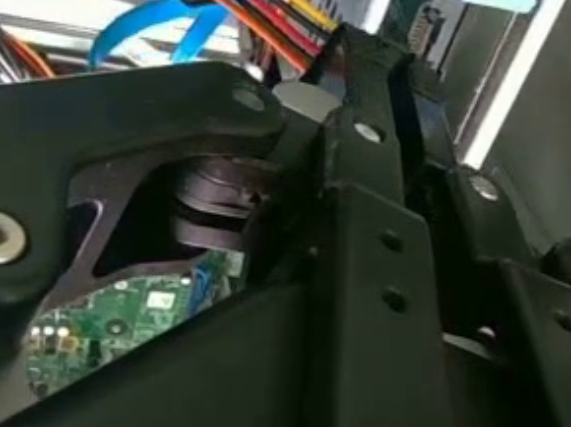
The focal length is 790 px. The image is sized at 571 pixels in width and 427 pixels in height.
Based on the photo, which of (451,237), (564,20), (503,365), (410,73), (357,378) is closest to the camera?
(357,378)

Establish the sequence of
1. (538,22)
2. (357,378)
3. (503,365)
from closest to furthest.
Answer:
(357,378), (503,365), (538,22)

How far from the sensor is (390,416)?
6.9cm

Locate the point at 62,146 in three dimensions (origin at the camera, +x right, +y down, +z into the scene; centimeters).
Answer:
(-2.4, -0.7, 8.5)

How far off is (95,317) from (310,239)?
13.89 inches

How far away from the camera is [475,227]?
113 millimetres

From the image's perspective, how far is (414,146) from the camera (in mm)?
130

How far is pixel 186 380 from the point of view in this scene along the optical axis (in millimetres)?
73

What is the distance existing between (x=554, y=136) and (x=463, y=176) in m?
0.15

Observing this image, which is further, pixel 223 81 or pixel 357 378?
pixel 223 81

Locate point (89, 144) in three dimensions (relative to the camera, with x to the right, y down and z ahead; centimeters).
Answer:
(-2.2, -0.8, 8.8)

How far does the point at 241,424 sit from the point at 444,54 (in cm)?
13.4

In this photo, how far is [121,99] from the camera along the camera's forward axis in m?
0.10

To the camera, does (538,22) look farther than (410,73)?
Yes

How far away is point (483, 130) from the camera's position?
20.1 cm

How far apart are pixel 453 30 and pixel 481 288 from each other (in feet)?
0.31

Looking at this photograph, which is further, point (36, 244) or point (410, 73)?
point (410, 73)

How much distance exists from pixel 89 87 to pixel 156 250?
2.4cm

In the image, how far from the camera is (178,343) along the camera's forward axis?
0.08 meters

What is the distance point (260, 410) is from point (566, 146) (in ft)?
0.68

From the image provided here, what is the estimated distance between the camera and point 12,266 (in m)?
0.07

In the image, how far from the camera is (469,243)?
11.0 centimetres

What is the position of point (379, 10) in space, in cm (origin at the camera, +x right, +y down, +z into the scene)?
(2.2, -4.8, 18.0)
